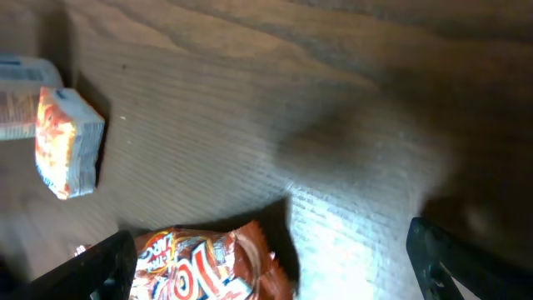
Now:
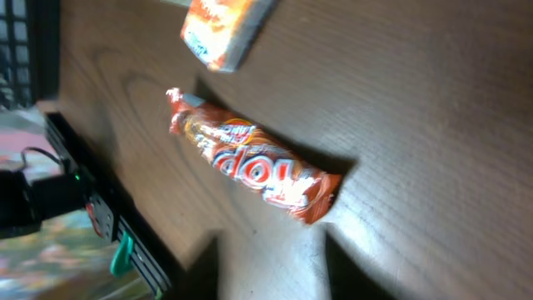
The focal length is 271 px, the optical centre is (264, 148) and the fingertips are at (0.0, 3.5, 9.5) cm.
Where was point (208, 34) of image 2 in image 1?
[48, 168]
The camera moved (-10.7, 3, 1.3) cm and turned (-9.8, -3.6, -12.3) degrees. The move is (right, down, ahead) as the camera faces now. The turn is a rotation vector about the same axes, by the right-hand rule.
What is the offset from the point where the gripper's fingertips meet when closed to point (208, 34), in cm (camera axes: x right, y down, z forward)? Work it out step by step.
Match in image 1: (48, 168)
Lens distortion: small
Corrected for the turn = (48, 168) rotated by (9.8, 3.6, 12.3) degrees = (77, 79)
Shift in x = 77 - 208 = -131 px
Pixels from centre = 77 - 264 = -187 px
Depth = (focal length * move right - pixels from centre * move ahead) / shift = (271 * (-10.7) - (-187) * 1.3) / (-131) = (-2899.7 - (-243.1)) / (-131) = -2656.6 / (-131) = 20.3 cm
Right of the camera = (x - centre x) * depth / focal length = (208 - 264) * 20.3 / 271 = -4.2 cm
Down from the camera = (y - centre y) * depth / focal length = (34 - 148) * 20.3 / 271 = -8.5 cm
Offset = (right, down, depth) - fingertips = (-4.2, -8.5, 20.3) - (0.0, 3.5, 9.5) = (-4.2, -12.0, 10.8) cm
Would the fingertips close on that exact spot? no
